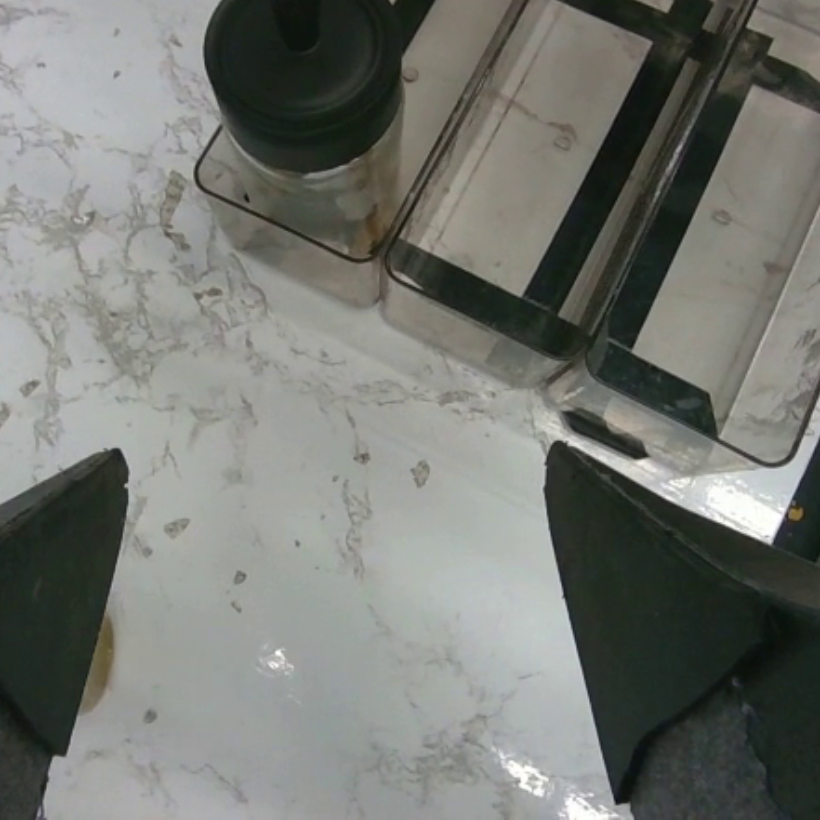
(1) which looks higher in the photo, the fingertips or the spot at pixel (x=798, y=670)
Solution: The fingertips.
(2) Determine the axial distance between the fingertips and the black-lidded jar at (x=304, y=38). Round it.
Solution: Roughly 13 centimetres.
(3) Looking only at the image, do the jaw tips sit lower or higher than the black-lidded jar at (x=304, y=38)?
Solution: Lower.
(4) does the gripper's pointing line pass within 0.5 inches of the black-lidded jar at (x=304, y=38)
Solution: no
